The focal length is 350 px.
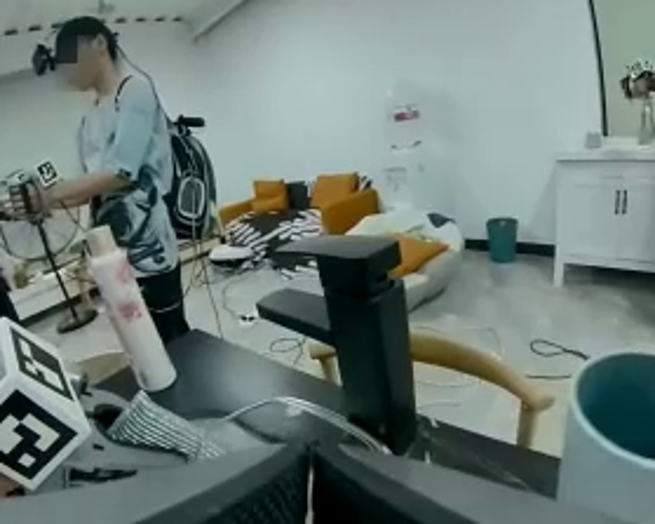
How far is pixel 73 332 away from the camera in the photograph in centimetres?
273.1

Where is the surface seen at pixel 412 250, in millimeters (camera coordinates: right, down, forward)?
(507, -72, 2097)

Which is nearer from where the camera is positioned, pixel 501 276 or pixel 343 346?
pixel 343 346

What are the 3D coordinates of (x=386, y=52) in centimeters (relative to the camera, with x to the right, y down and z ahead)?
(47.9, -169.7, 263.7)

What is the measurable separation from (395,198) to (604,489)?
2.661 metres

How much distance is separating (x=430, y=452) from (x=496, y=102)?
2626 millimetres

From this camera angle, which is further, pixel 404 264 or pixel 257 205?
pixel 257 205

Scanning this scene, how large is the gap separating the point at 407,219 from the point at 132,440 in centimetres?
233.8

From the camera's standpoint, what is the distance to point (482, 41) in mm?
2160

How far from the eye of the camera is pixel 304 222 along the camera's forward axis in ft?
10.036

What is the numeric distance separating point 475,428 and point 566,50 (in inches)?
91.10

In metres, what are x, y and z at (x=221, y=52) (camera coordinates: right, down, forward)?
(-1.243, -2.493, 3.791)

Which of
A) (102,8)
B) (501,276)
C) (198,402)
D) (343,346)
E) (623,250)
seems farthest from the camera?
(102,8)

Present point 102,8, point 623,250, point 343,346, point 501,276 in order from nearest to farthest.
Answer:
point 343,346 → point 623,250 → point 501,276 → point 102,8

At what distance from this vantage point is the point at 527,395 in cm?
41.2

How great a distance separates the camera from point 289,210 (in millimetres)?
3760

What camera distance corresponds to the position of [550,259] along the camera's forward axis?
2.300m

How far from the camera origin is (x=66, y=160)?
3.382m

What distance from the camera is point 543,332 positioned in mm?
1591

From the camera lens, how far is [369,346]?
0.774ft

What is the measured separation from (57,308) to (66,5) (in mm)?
3148

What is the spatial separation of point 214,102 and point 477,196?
3.389m
